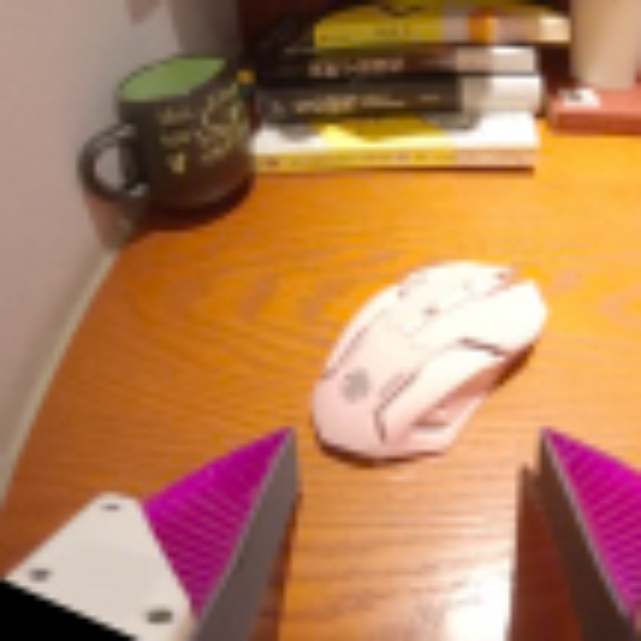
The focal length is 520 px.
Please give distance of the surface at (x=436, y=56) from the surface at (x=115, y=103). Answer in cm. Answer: 23.9
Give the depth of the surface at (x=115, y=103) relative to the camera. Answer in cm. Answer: 32.7
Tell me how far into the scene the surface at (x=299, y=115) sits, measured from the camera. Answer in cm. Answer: 38.0
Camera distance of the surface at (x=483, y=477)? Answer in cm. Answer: 20.7
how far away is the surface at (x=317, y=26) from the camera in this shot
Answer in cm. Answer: 36.8
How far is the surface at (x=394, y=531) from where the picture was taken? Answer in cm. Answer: 20.0
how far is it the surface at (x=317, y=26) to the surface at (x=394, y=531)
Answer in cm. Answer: 36.2
